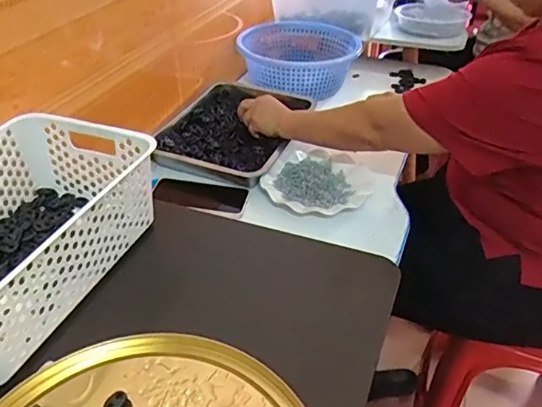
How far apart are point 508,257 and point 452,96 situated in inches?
10.79

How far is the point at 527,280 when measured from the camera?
2.637 feet

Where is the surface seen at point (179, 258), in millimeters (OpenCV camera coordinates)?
(-123, 74, 696)

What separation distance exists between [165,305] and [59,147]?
25.1 cm

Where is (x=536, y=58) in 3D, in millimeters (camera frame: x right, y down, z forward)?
(334, -182, 655)

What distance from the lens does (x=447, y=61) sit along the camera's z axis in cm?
136.9

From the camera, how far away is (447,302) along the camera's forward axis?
2.947ft

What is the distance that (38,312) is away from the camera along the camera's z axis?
1.620 feet

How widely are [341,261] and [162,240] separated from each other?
9.28 inches

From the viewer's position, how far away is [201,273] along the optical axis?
0.703m

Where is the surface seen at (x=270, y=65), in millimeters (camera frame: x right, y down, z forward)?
(-2, -302, 1141)

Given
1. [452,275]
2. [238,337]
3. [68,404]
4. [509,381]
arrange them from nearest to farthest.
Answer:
[68,404] < [238,337] < [452,275] < [509,381]

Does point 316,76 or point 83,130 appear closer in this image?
point 83,130

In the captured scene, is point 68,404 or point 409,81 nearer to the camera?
point 68,404

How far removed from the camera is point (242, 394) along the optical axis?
45.9cm

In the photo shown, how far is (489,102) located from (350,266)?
29.1 cm

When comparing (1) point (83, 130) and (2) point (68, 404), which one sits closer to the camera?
(2) point (68, 404)

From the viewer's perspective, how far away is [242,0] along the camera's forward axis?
4.346 ft

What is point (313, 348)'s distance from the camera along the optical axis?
27.39 inches

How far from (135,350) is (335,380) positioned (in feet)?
1.010

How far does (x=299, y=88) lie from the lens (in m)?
1.179

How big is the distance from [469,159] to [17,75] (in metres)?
0.617

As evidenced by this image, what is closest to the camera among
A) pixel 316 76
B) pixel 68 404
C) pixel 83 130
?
pixel 68 404
